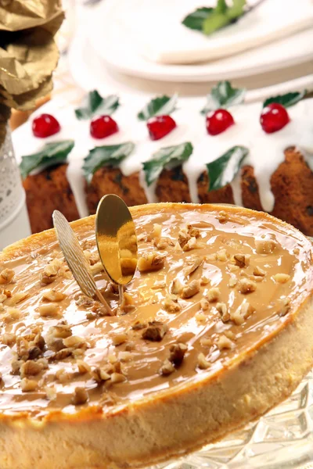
how wide is the red cherry decoration @ 274,118, more than 48 millimeters? Answer yes or no. No.
Guess the length of the dark green leaf @ 46,156. Around 43 millimeters long.
